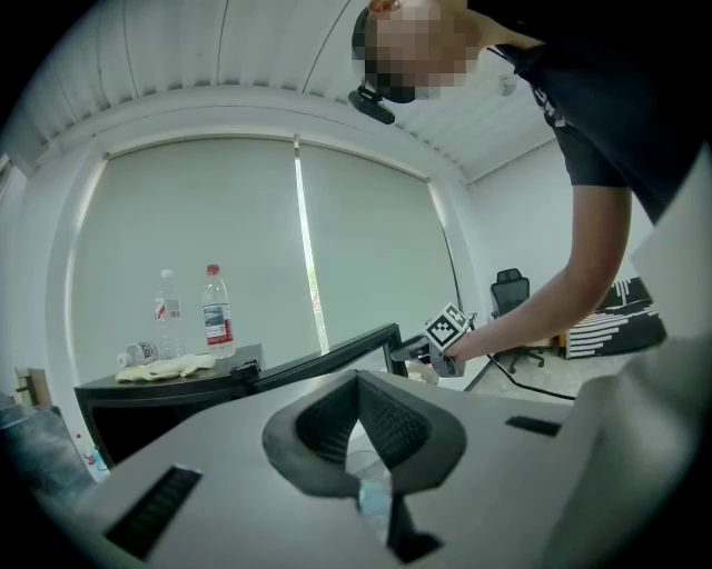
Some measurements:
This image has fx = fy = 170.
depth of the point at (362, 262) 1230 mm.
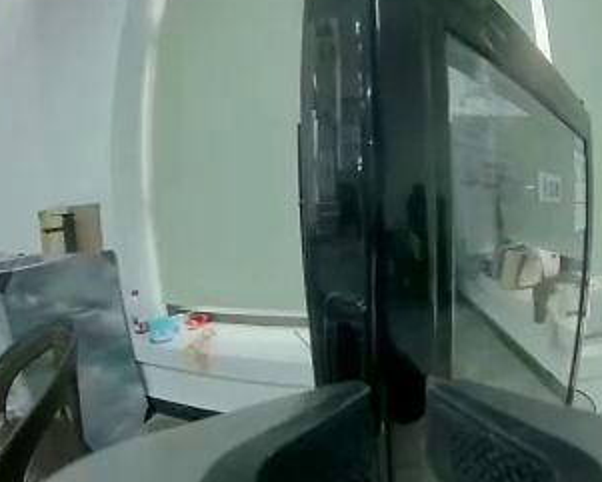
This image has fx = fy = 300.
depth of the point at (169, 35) 1355 mm.
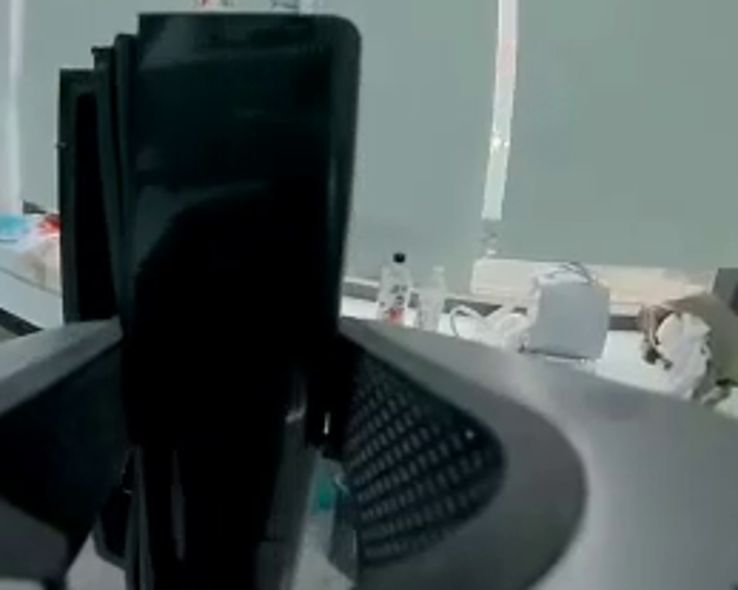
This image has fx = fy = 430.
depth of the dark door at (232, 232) 89 mm.
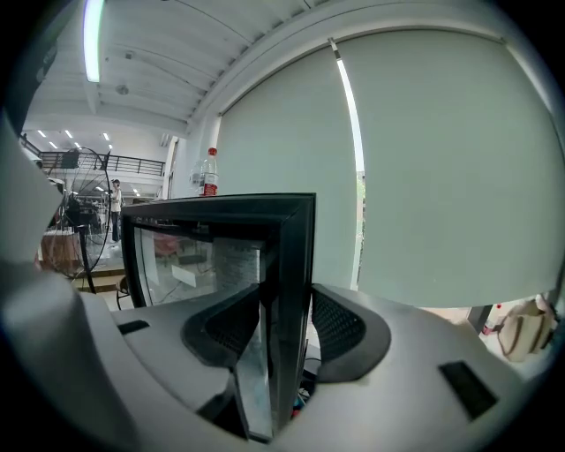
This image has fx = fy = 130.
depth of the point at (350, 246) 662 mm.
